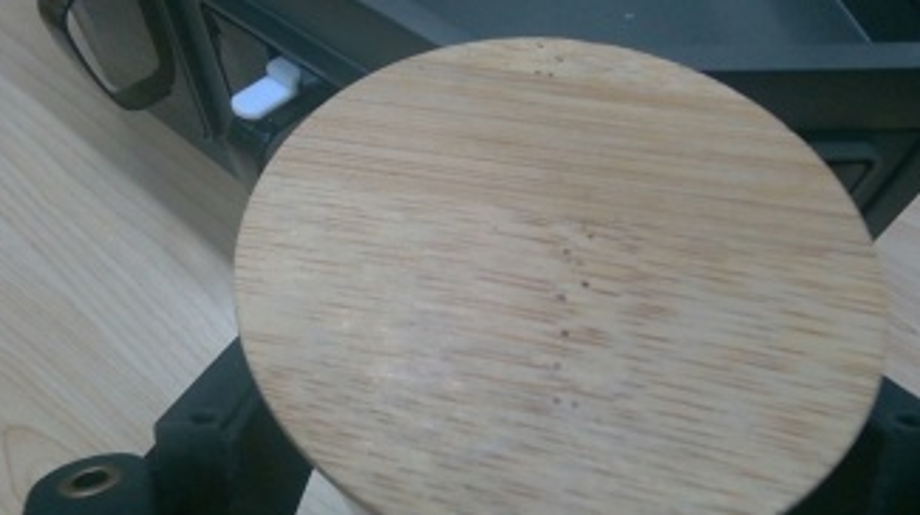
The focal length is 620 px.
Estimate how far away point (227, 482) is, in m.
0.07
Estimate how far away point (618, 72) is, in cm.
7.6
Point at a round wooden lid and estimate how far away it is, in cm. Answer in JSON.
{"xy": [561, 284], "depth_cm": 6.2}
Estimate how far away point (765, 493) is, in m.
0.05
